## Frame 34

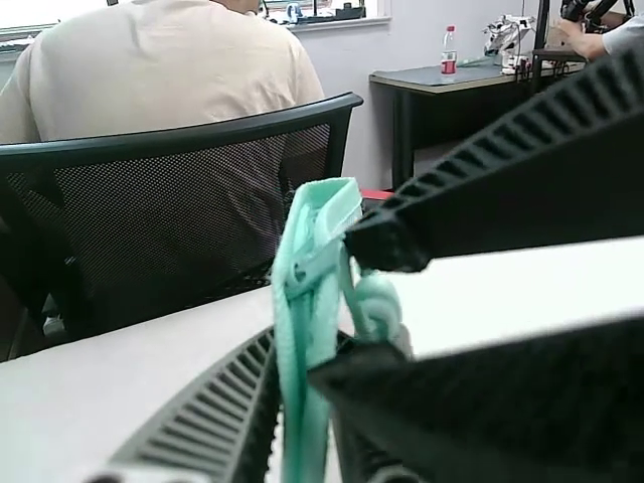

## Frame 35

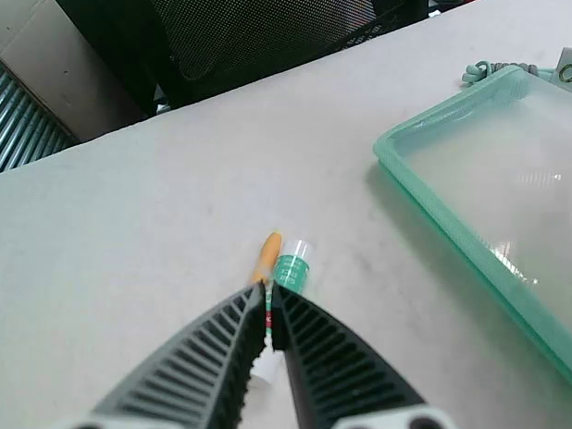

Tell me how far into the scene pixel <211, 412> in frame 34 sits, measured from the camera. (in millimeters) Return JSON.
{"result_mm": 86}
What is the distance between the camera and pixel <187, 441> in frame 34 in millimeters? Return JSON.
{"result_mm": 80}
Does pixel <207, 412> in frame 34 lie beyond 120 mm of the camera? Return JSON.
{"result": false}
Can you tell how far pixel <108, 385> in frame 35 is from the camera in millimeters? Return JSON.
{"result_mm": 230}
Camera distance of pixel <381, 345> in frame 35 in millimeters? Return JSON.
{"result_mm": 209}
